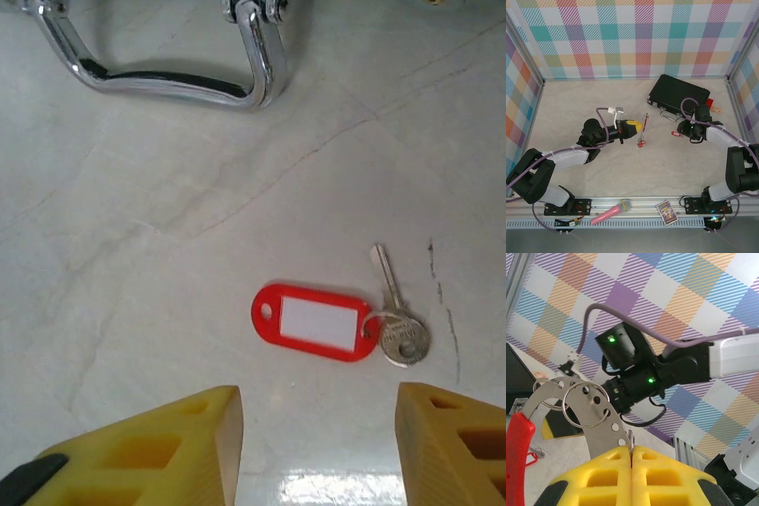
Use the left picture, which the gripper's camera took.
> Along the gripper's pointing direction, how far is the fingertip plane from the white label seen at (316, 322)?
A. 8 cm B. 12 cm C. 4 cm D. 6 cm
D
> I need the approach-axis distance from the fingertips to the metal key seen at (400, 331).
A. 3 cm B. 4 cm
B
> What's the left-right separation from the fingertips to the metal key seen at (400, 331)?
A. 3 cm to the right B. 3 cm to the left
A
